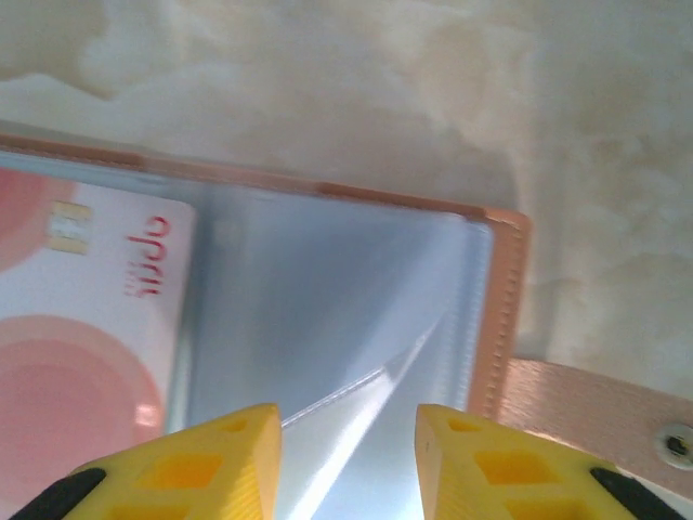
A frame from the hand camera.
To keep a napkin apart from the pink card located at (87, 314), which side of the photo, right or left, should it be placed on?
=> right
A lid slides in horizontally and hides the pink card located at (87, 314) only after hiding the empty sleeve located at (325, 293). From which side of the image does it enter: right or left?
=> right
